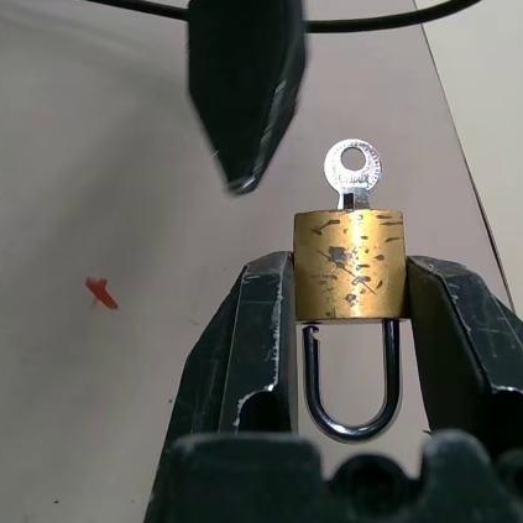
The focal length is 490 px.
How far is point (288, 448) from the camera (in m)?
0.057
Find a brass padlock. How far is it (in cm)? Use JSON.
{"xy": [350, 262], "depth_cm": 9.8}
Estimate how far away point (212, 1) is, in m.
0.119
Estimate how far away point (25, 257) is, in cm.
18.1
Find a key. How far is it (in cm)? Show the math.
Location: (352, 173)
Opposite edges: (328, 180), (379, 159)
Apparent size = sqrt((379 - 328)^2 + (180 - 159)^2) = 55 px
Actual size ≈ 1.3 cm
Depth = focal length * actual size / apparent size = 490 * 1.3 / 55 = 11.6 cm
